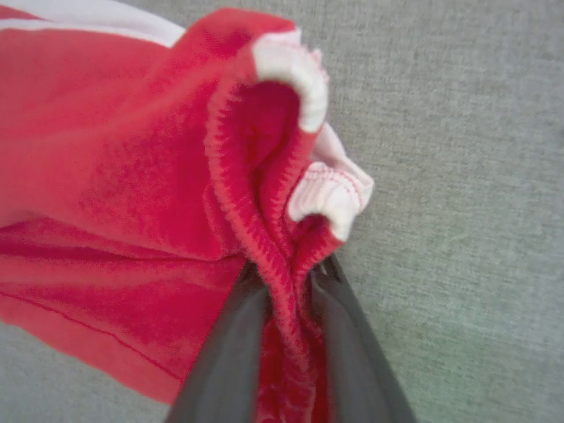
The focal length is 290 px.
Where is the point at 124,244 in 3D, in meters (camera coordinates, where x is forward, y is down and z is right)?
(0.110, 0.012, -0.060)

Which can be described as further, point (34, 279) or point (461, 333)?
point (34, 279)

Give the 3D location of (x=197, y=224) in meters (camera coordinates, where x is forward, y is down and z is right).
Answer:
(0.102, 0.004, -0.030)

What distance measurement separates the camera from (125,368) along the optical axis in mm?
121

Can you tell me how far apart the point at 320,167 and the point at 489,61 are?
6.1 cm

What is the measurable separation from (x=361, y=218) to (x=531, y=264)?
0.051 meters

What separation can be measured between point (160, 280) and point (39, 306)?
0.066m

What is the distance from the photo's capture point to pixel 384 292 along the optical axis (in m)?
0.096

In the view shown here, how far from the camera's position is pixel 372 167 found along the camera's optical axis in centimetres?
9.5

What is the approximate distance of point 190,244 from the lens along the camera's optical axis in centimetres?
10.2

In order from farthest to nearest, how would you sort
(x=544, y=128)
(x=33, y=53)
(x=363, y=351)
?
(x=33, y=53), (x=544, y=128), (x=363, y=351)

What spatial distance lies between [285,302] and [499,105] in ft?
0.282

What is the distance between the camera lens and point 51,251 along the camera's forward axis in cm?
12.2

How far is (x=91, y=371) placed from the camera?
0.430 feet

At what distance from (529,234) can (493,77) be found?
0.158 feet

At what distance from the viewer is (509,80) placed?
3.36 inches

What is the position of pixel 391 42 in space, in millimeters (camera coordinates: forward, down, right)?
(93, -55, 35)

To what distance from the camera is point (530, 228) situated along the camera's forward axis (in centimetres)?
8.5

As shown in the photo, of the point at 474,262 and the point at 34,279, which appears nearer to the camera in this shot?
the point at 474,262

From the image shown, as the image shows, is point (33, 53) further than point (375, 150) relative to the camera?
Yes

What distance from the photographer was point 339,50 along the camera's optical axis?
9.6 cm

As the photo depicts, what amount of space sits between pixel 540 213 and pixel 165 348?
0.446 ft

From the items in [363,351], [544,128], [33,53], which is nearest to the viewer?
[363,351]
